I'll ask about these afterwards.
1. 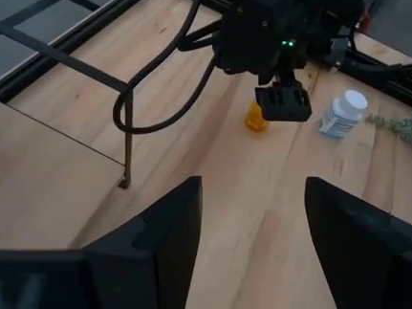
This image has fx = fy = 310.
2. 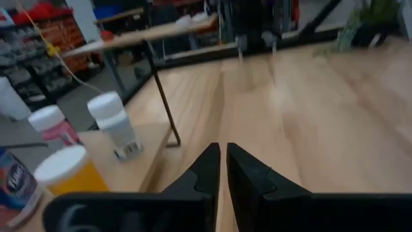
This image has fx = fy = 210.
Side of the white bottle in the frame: left.
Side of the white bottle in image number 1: right.
